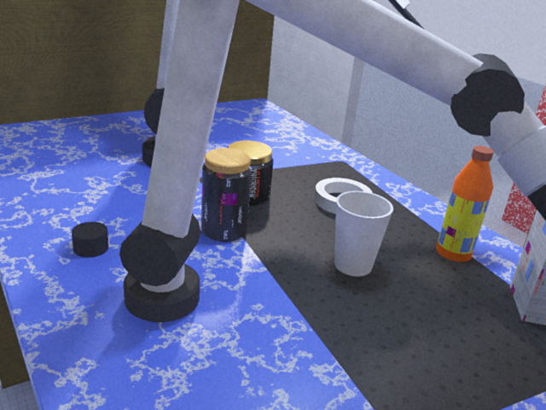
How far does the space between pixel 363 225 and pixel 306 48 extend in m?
1.762

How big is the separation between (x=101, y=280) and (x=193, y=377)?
223 millimetres

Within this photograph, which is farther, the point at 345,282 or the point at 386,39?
the point at 345,282

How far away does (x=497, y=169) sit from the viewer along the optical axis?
331.2 centimetres

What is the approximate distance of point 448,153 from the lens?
348.0 centimetres

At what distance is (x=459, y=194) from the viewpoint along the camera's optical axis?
0.844m

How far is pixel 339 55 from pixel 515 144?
170.6cm

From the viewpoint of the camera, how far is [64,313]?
0.695m

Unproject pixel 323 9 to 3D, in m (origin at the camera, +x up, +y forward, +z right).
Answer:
(0.191, 0.534, 0.050)

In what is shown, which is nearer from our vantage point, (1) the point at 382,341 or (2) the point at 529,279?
(1) the point at 382,341

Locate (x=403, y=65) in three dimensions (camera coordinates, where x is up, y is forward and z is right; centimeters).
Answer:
(14.7, 57.5, 13.8)

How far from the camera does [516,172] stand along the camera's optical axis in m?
0.598

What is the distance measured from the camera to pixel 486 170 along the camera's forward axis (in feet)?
2.711

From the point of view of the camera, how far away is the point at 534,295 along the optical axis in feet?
2.433

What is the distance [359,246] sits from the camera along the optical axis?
2.599ft

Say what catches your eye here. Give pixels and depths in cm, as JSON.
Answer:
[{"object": "jar", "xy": [225, 194], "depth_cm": 82.9}, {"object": "bottle", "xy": [467, 207], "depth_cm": 84.3}]

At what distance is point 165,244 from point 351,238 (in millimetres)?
282

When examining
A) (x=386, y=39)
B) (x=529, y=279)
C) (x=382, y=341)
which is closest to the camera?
(x=386, y=39)
